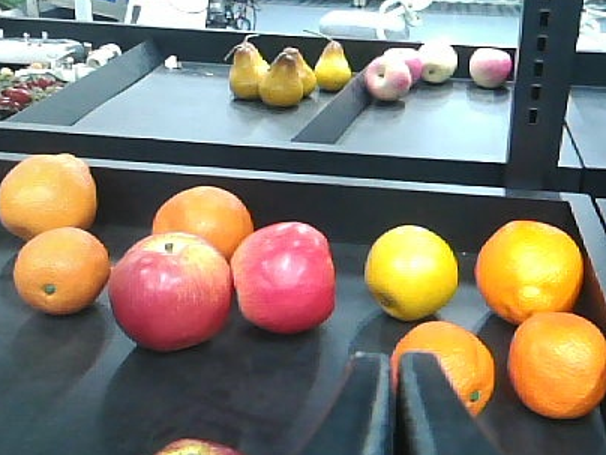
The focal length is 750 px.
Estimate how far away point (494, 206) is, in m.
0.78
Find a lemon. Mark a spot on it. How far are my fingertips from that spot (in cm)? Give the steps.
Where the fingertips would meet: at (399, 410), depth ≈ 12.0 cm
Lemon: at (411, 272), depth ≈ 63.3 cm
Ahead = object depth - fingertip depth = 63.3 - 12.0 = 51.3 cm
Right of the fingertips ≈ 1.1 cm
Down from the fingertips ≈ 1.1 cm
Total distance = √(ahead² + right² + down²) = √(51.3² + 1.1² + 1.1²) = 51.3 cm
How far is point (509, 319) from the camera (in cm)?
65.1
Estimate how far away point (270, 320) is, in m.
0.60
